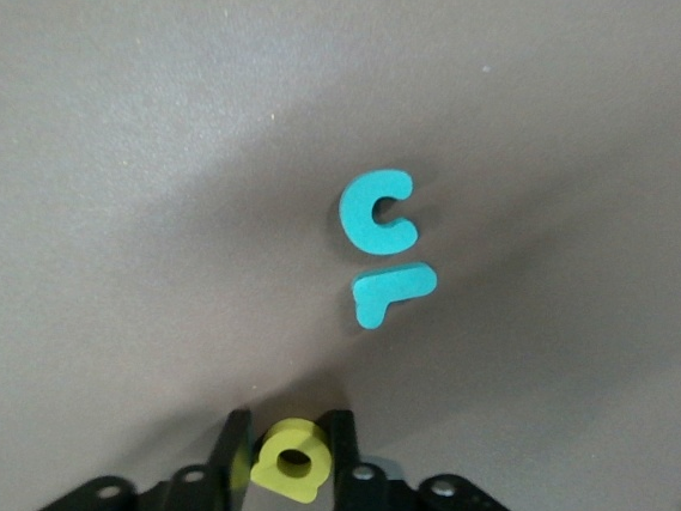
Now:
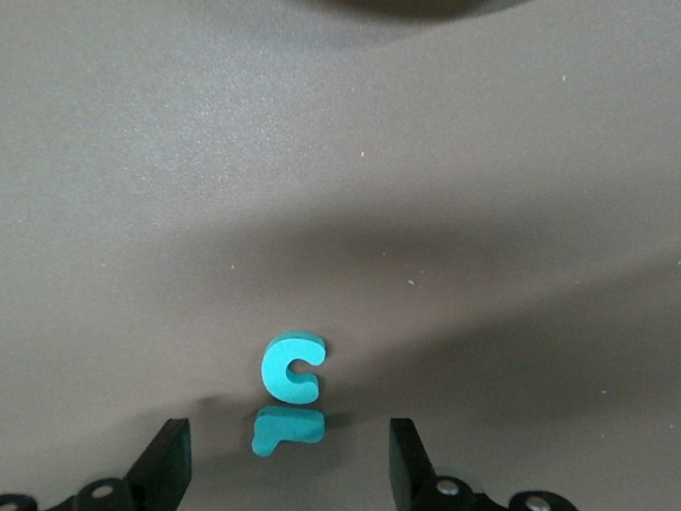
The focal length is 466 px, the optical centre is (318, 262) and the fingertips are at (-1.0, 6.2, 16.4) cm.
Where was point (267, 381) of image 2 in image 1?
[352, 231]
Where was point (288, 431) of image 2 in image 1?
[395, 289]
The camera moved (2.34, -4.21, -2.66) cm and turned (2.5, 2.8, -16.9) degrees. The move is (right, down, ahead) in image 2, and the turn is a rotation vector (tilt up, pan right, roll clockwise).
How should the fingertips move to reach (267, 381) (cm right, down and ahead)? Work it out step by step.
In image 1: (352, 231)
Lens distortion: small
With the camera's turn undone = (352, 231) rotated by (-2.5, -2.8, 16.9) degrees = (334, 259)
Parallax in y = 259 − 381 = -122 px
Pixels from centre = 259 − 262 = -3 px
Depth = (focal length × move down − pixels from centre × move ahead) / parallax = (466 × (-4.21) − (-3) × (-2.66)) / (-122) = (-1961.86 − 7.98) / (-122) = -1969.84 / (-122) = 16.1 cm
Right of the camera = (x − centre x) × depth / focal length = (267 − 318) × 16.1 / 466 = -1.8 cm
Down from the camera = (y − centre y) × depth / focal length = (381 − 262) × 16.1 / 466 = 4.1 cm
From the fingertips = (right, down, depth) − fingertips = (-1.8, 4.1, 16.1) − (-1.0, 6.2, 16.4) = (-0.8, -2.1, -0.3) cm
Between the fingers? no
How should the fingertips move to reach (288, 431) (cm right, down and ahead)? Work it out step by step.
In image 1: (395, 289)
Lens distortion: small
With the camera's turn undone = (395, 289) rotated by (-2.5, -2.8, 16.9) degrees = (358, 327)
Parallax in y = 327 − 431 = -104 px
Pixels from centre = 327 − 262 = 65 px
Depth = (focal length × move down − pixels from centre × move ahead) / parallax = (466 × (-4.21) − 65 × (-2.66)) / (-104) = (-1961.86 − (-172.9)) / (-104) = -1788.96 / (-104) = 17.2 cm
Right of the camera = (x − centre x) × depth / focal length = (288 − 318) × 17.2 / 466 = -1.1 cm
Down from the camera = (y − centre y) × depth / focal length = (431 − 262) × 17.2 / 466 = 6.2 cm
From the fingertips = (right, down, depth) − fingertips = (-1.1, 6.2, 17.2) − (-1.0, 6.2, 16.4) = (-0.1, 0.0, 0.8) cm
Between the fingers? maybe
